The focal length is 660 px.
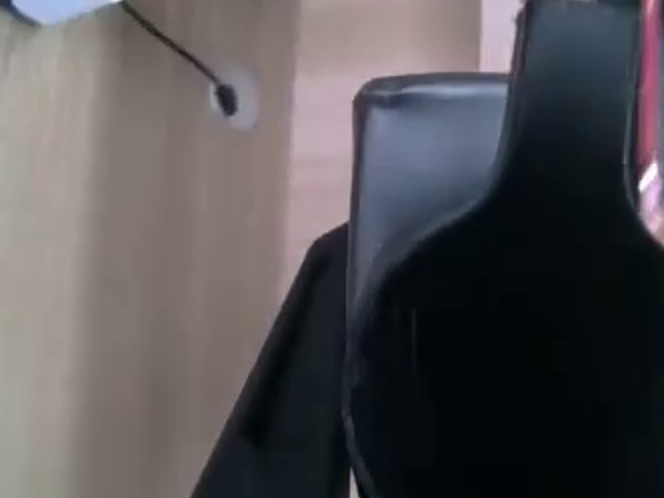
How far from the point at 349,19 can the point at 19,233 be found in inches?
13.91

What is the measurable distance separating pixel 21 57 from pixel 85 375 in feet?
0.630

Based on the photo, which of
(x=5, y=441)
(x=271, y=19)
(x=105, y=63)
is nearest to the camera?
(x=5, y=441)

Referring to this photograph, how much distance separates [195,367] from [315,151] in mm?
223

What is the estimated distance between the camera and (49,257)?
0.408 meters

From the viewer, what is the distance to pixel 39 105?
409 millimetres

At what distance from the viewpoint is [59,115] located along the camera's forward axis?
16.55 inches

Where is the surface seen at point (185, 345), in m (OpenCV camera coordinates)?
(-0.107, 0.072, 0.499)

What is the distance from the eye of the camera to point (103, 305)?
1.441ft

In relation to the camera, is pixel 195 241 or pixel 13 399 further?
pixel 195 241

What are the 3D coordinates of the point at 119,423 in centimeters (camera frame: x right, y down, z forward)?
(-13.9, 11.6, 44.5)

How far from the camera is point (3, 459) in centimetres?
37.8

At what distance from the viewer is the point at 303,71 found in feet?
2.052

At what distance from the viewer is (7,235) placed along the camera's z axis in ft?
1.272

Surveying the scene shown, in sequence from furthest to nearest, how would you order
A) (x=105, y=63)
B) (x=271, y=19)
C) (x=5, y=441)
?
(x=271, y=19), (x=105, y=63), (x=5, y=441)

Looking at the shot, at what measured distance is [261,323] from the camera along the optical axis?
57.4 cm

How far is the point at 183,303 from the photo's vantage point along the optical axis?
0.499 meters

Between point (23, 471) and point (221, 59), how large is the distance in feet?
1.086

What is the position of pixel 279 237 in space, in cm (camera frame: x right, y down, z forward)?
(-4.5, -1.0, 60.2)

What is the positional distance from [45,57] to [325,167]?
25.1 centimetres

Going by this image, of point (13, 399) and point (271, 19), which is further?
point (271, 19)

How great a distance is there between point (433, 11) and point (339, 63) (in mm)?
96

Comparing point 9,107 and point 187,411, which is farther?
point 187,411
